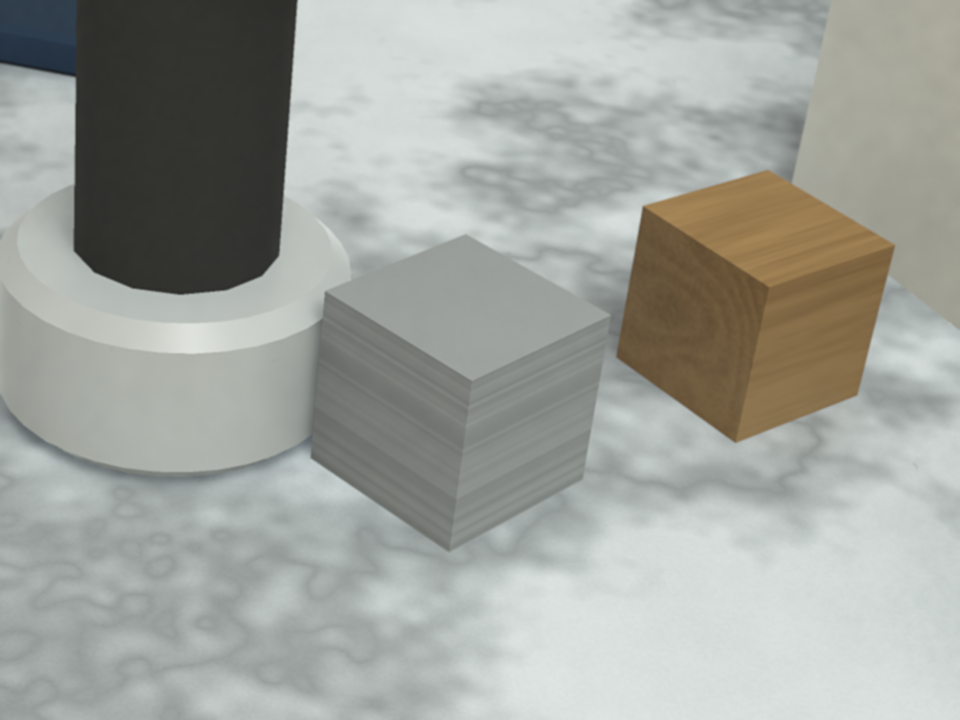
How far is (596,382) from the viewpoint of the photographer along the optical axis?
0.41 meters

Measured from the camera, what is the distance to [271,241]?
0.40 metres

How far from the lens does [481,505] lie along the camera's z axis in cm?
39.3

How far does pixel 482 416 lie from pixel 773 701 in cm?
7.3

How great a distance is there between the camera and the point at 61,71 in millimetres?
547

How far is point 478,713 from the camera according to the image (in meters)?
0.35

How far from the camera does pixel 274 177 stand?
0.39 m

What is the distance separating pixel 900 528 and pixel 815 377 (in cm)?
4.2

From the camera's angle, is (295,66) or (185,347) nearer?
(185,347)

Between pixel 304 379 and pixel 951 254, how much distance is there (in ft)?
0.56

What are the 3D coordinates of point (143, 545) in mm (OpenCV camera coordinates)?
(-62, 34, 384)

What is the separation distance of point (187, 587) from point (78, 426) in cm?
4.2

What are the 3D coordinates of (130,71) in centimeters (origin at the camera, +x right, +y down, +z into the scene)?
(-6.2, -5.2, 37.0)

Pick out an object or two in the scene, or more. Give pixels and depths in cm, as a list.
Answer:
- cube (752,302): 42.1 cm

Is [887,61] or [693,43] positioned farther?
[693,43]

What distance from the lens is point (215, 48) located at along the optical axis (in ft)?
1.21

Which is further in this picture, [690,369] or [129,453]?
[690,369]

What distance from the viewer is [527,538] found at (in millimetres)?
399
